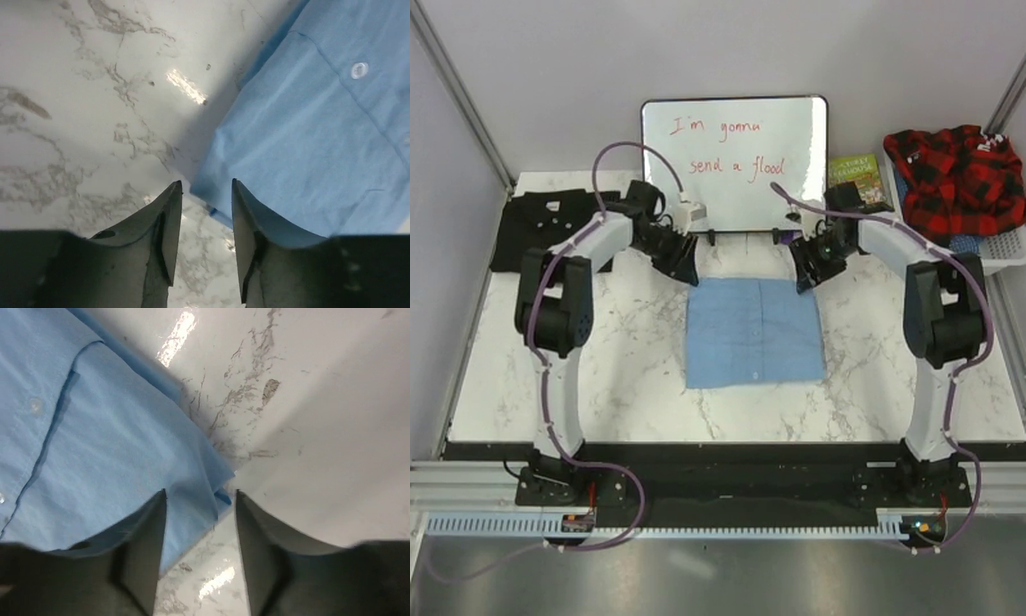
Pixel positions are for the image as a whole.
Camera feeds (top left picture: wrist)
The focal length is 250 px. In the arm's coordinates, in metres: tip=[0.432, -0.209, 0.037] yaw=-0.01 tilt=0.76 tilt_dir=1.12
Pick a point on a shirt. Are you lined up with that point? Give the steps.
Shirt: pixel (320, 141)
Spot straight below the gripper: (203, 184)
Gap right in the picture ≈ 0.094 m
Gap up in the picture ≈ 0.020 m
Picture right, in the arm's axes = (cos(yaw), sin(yaw)) = (cos(-0.01), sin(-0.01)) = (1.000, -0.010)
Picture up, in the arm's axes = (-sin(yaw), cos(yaw)) = (0.010, 1.000)
Move = gap right × picture right + gap up × picture up = 0.094 × (1.000, -0.010) + 0.020 × (0.010, 1.000) = (0.094, 0.019) m
New position = tip + move = (0.432, -0.209) + (0.094, 0.019) = (0.526, -0.190) m
Distance to move = √(0.094² + 0.019²) = 0.096 m
Lined up (within 0.02 m)? 0.096 ≥ 0.02, so no
